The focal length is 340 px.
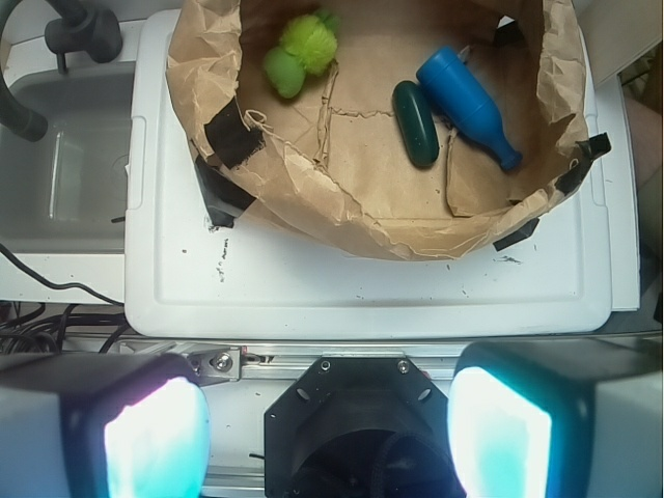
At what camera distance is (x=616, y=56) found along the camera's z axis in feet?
0.835

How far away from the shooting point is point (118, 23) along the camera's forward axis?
32.1cm

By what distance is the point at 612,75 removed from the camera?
0.265m

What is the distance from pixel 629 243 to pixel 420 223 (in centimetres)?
19.0

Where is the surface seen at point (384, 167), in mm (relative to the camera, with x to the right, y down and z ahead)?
(58, -73, 289)

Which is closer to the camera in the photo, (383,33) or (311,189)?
(311,189)

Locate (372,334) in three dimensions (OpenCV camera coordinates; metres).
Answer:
(0.047, 0.066, 0.278)

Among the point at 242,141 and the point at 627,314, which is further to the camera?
the point at 627,314

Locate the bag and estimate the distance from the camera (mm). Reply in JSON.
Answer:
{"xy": [343, 219], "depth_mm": 164}

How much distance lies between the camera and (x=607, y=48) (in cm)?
26.2

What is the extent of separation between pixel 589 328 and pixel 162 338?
1.193ft

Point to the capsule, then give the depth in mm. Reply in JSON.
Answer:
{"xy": [416, 125], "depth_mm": 273}

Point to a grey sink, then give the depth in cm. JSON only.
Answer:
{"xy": [63, 166], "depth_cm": 37.8}

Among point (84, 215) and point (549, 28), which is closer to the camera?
point (549, 28)

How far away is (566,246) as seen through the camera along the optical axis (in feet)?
0.913

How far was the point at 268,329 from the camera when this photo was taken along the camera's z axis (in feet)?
0.926

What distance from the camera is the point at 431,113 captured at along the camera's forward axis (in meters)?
0.276

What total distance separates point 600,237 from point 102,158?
0.505m

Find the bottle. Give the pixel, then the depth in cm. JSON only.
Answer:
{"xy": [468, 104], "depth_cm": 25.9}

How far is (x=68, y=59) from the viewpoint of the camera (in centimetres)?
31.7

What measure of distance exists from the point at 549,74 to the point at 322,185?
0.495ft
